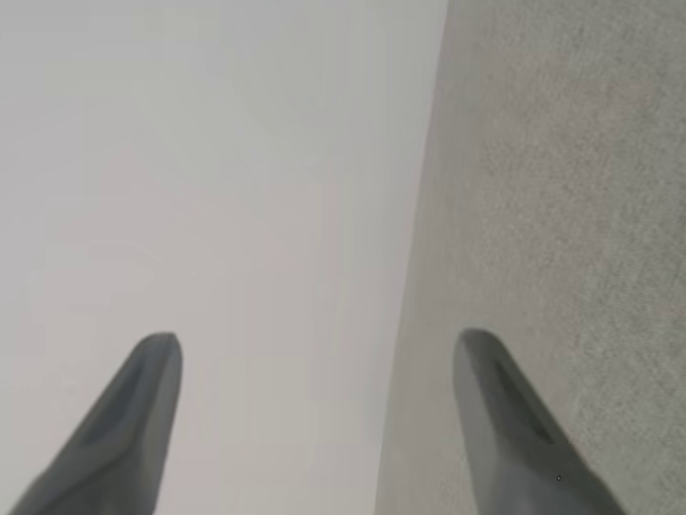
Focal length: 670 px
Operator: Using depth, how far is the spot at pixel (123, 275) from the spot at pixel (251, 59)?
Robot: ~25.8cm
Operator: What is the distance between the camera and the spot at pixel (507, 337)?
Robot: That's 27.8cm.
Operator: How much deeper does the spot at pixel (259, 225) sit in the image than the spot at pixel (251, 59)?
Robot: The spot at pixel (259, 225) is 9.0cm farther back.
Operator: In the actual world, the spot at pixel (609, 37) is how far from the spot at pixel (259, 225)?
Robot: It's about 48.7cm.
